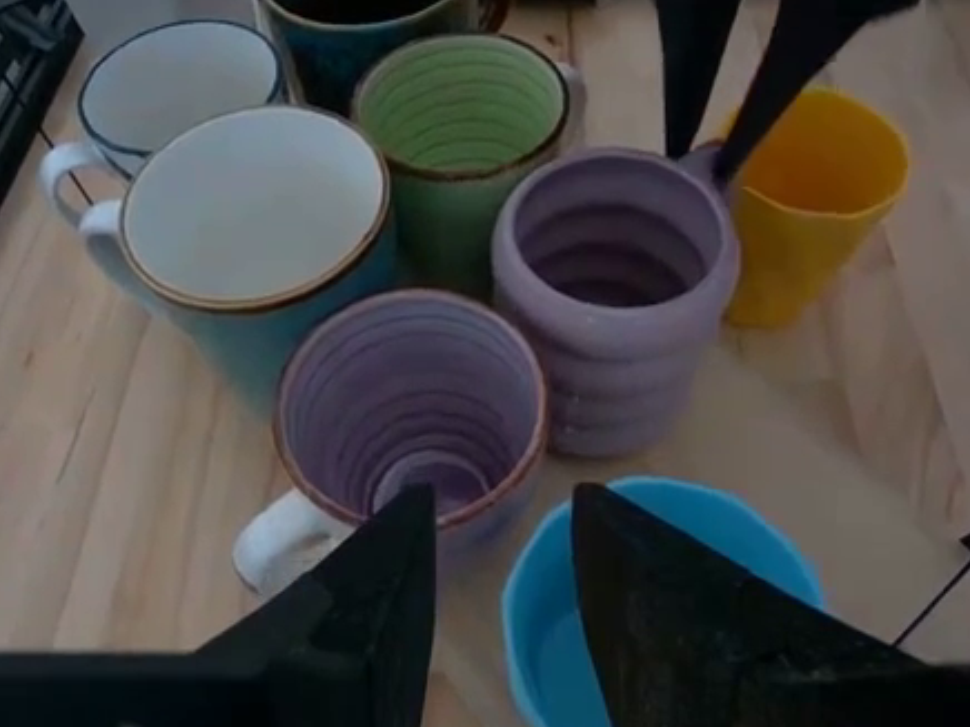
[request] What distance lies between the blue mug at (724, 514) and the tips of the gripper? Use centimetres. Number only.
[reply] 12.1
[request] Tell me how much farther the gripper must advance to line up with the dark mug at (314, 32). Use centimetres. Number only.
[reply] 24.1
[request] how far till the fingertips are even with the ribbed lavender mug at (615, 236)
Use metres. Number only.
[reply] 0.191
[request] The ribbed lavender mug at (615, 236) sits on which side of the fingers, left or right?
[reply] right
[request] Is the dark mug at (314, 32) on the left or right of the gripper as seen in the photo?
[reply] left
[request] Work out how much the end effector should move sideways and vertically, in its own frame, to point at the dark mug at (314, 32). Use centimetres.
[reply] 6.8 to the left / 9.8 up
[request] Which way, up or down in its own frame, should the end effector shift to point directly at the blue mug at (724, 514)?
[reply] down
